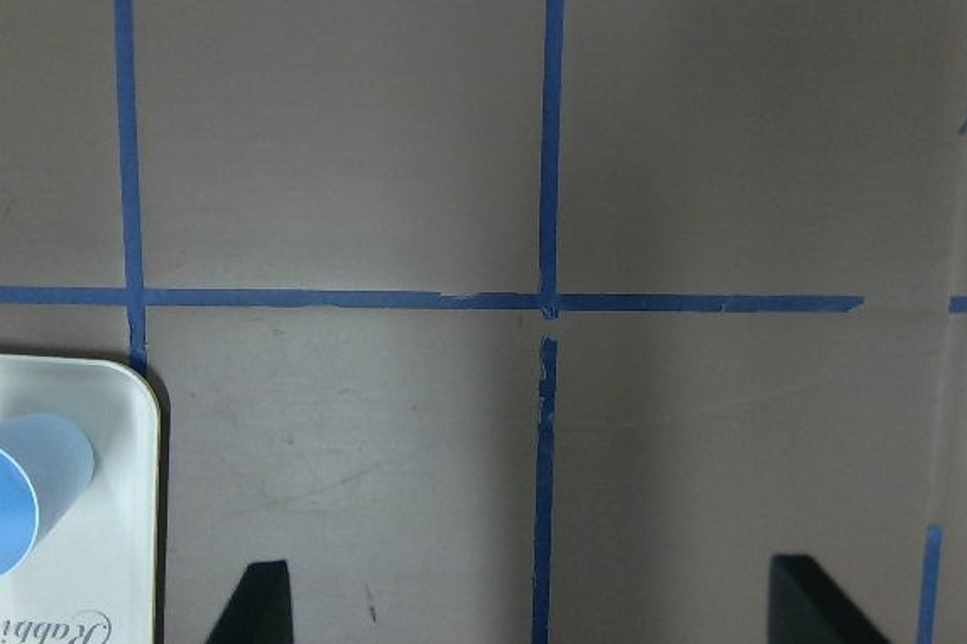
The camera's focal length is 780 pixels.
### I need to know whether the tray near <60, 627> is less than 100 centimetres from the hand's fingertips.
Yes

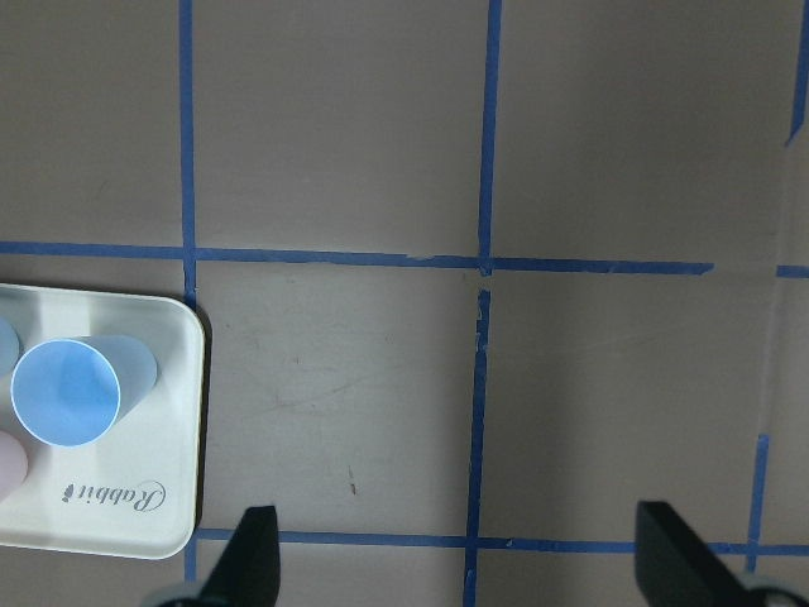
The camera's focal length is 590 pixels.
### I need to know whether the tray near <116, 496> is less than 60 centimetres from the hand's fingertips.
Yes

